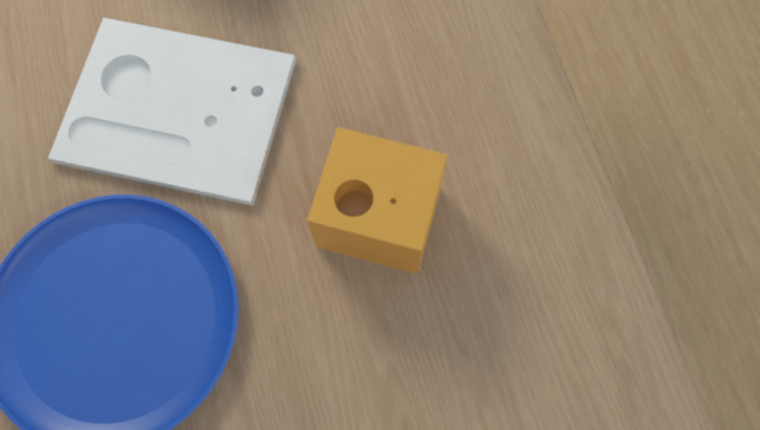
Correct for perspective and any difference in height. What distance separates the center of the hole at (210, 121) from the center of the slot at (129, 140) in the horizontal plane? roughly 6.2 centimetres
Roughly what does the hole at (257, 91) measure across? roughly 1.0 centimetres
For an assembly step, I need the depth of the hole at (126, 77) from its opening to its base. roughly 0.7 centimetres
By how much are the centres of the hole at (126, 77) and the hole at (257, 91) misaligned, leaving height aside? roughly 10.3 centimetres
